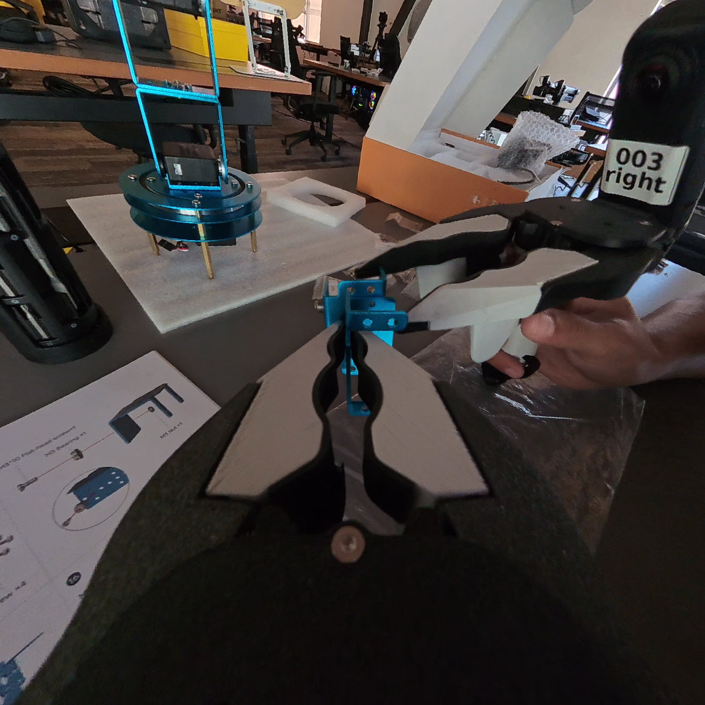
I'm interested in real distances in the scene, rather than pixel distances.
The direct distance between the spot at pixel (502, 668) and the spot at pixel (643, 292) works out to 61 cm.
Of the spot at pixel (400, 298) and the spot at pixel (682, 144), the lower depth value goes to the spot at pixel (682, 144).
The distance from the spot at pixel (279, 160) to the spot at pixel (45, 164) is 181 cm.
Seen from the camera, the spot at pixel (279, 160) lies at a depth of 300 cm.
